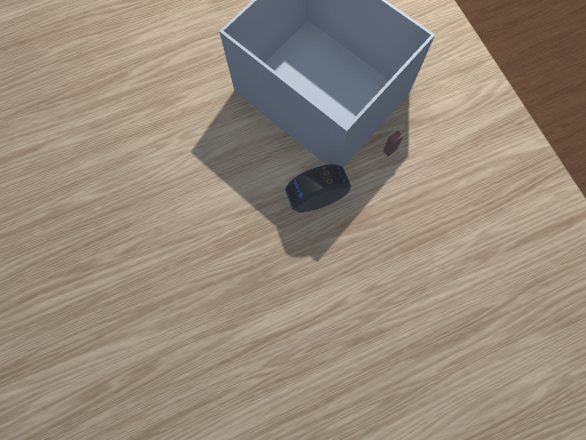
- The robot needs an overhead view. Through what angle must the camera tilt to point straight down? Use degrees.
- 14 degrees.
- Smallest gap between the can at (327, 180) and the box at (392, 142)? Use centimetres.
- 7.7 centimetres.
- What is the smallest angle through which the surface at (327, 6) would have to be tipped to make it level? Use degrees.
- 90 degrees.
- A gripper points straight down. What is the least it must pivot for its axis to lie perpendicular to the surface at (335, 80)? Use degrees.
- 0 degrees.
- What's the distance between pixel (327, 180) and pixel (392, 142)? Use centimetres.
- 11.9 centimetres.
